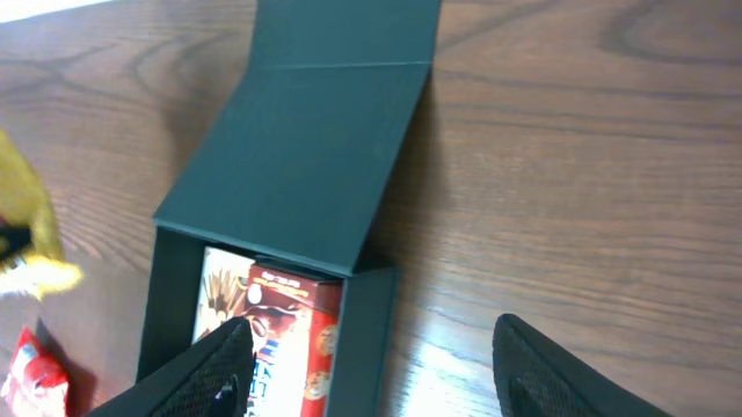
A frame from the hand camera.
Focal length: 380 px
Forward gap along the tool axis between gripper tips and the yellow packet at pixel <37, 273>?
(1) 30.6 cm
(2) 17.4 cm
2
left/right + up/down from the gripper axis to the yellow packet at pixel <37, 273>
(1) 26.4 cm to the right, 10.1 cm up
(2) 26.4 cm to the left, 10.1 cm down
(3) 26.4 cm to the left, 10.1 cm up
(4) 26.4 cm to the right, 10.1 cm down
2
